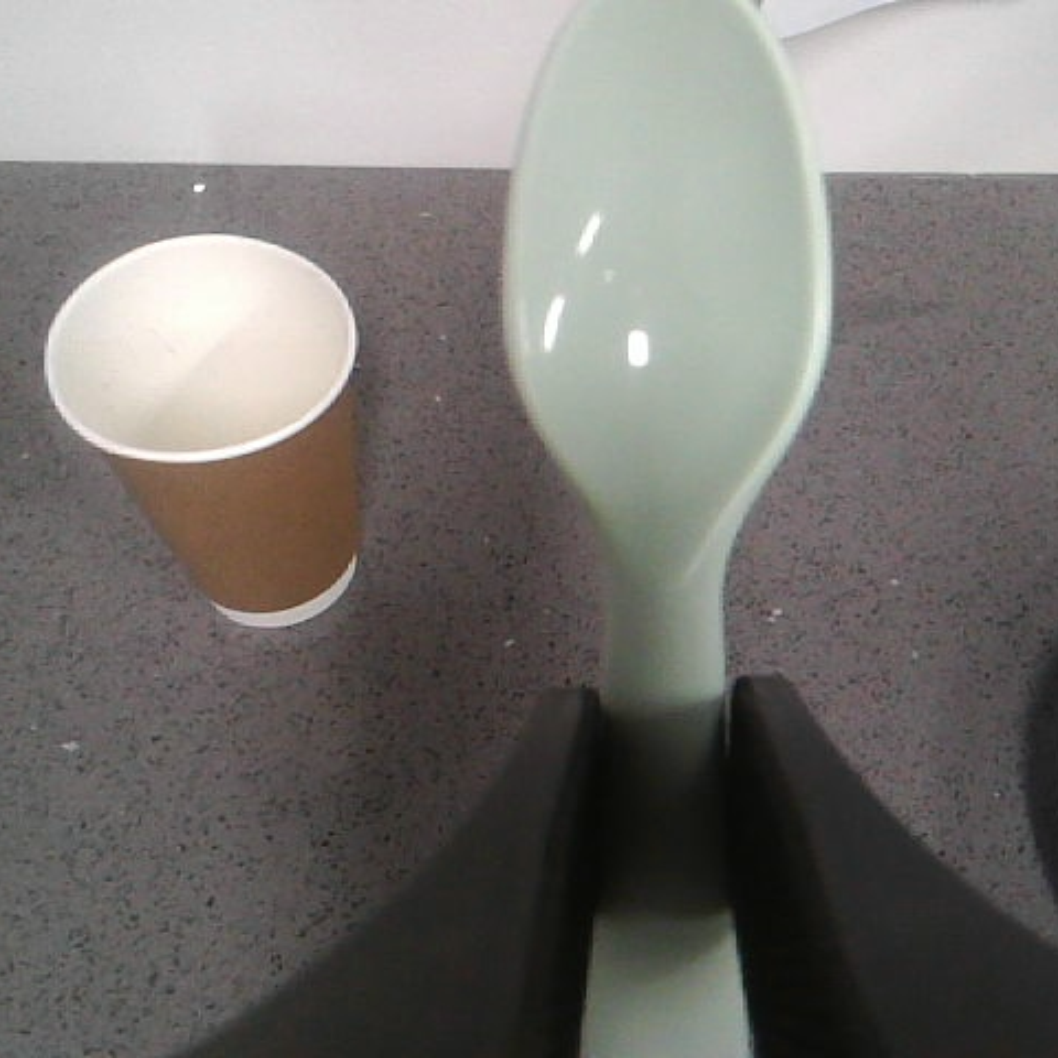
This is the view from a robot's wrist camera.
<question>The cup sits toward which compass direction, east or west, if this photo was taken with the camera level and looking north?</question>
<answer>west</answer>
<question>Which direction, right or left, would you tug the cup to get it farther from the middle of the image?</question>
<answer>left</answer>
